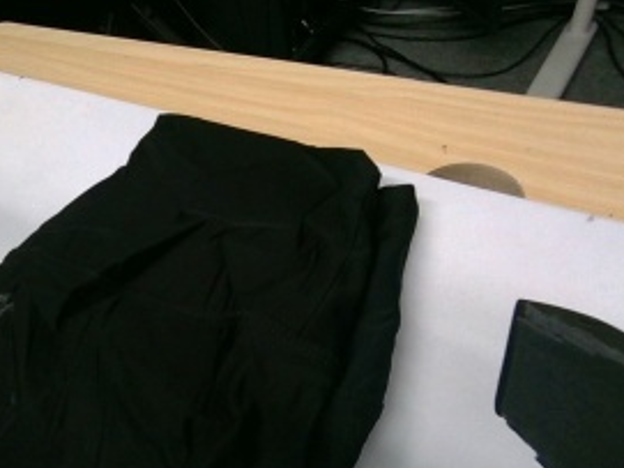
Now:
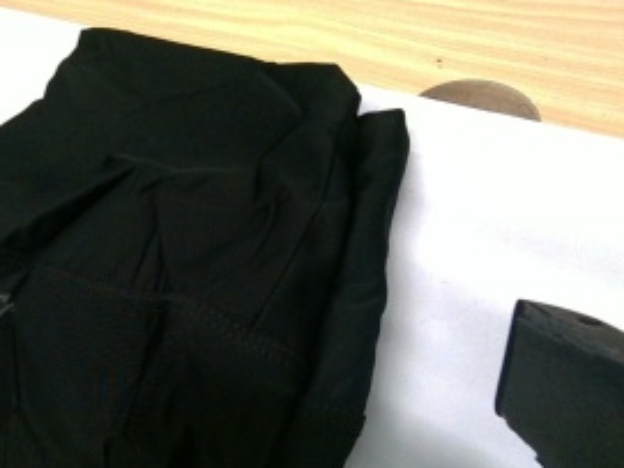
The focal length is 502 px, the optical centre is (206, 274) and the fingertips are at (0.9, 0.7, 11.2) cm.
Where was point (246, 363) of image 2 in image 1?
[296, 360]
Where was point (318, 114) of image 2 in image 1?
[348, 186]
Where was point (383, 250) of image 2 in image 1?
[397, 288]
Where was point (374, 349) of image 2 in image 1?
[390, 360]
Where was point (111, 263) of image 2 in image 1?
[188, 291]
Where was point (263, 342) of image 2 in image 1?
[309, 346]
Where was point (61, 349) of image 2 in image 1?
[148, 353]
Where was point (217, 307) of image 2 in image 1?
[274, 320]
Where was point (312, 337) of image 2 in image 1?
[343, 346]
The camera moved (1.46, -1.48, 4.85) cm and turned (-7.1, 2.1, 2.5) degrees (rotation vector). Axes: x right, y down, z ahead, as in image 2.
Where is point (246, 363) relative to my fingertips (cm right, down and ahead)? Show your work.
Match in image 1: (296, 360)
Lens distortion: small
Corrected for the turn = (296, 360) rotated by (7.1, -2.1, -2.5) degrees = (278, 293)
Shift in y = 293 - 363 = -70 px
Pixels from centre = 293 - 274 = 19 px
Depth = (focal length * move down - pixels from centre * move ahead) / shift = (502 * (-1.48) - 19 * 4.85) / (-70) = (-742.96 - 92.15) / (-70) = -835.11 / (-70) = 11.9 cm
Right of the camera = (x - centre x) * depth / focal length = (246 - 206) * 11.9 / 502 = 0.9 cm
Down from the camera = (y - centre y) * depth / focal length = (363 - 274) * 11.9 / 502 = 2.1 cm
Offset = (right, down, depth) - fingertips = (0.9, 2.1, 11.9) - (0.9, 0.7, 11.2) = (0.0, 1.4, 0.7) cm
Between the fingers? maybe
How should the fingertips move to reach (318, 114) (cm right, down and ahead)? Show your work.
Match in image 1: (348, 186)
Lens distortion: small, but the point shifts too little to triangulate reliably
Estimated depth ~ 15.8 cm
Right of the camera = (x - centre x) * depth / focal length = (318 - 206) * 15.8 / 502 = 3.5 cm
Down from the camera = (y - centre y) * depth / focal length = (114 - 274) * 15.8 / 502 = -5.0 cm
Offset = (right, down, depth) - fingertips = (3.5, -5.0, 15.8) - (0.9, 0.7, 11.2) = (2.6, -5.7, 4.6) cm
Between the fingers? no
